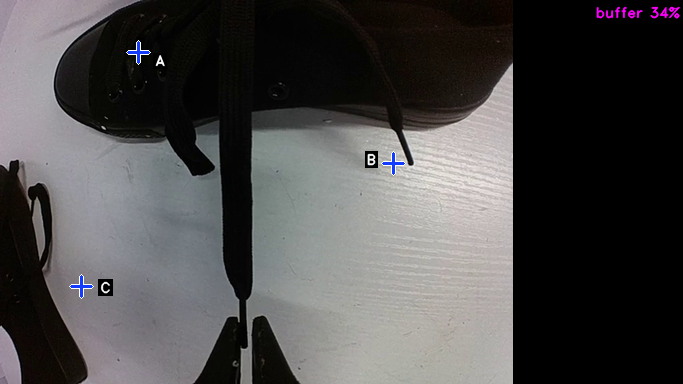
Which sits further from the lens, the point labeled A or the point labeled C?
The point labeled C
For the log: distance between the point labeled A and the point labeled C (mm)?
About 189 mm
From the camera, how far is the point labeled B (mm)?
About 121 mm
